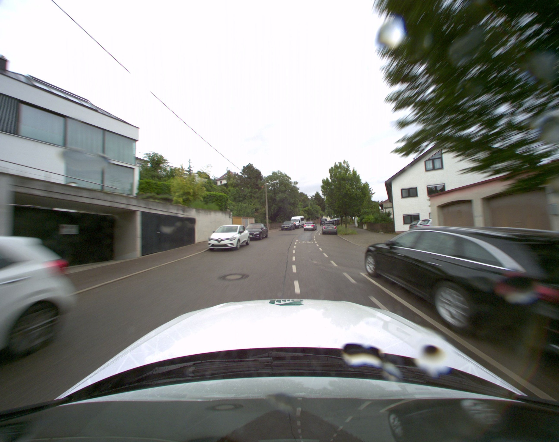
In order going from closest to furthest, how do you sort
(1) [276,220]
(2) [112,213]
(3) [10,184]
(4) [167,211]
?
(3) [10,184]
(2) [112,213]
(4) [167,211]
(1) [276,220]

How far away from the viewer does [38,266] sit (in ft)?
8.82

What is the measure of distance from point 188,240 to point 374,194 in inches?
1950

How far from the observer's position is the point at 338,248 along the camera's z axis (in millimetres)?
12690

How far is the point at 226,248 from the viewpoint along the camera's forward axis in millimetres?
11492

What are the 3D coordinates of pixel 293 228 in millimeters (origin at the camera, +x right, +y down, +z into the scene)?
(1906, 1561, 38379)

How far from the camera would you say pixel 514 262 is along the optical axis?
7.97 ft

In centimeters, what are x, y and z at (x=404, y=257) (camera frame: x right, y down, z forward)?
(250, 77, 432)

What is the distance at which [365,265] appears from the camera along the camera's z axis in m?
6.21

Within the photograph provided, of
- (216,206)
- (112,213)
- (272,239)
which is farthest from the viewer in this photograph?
(216,206)

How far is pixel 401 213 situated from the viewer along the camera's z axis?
849 inches

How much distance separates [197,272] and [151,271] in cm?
176

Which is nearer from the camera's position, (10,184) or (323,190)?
(10,184)

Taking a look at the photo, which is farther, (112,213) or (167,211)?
(167,211)

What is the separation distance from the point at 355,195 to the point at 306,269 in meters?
19.3

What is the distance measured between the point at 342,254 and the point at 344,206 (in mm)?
17023

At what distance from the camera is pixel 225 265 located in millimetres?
7834

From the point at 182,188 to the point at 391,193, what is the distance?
20.8m

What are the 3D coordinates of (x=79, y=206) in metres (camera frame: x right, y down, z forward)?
(-7.77, -0.49, 7.98)

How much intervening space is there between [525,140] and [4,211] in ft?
39.3

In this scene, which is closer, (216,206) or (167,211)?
(167,211)

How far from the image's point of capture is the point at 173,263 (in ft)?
28.1

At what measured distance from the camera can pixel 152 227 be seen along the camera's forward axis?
11156 millimetres
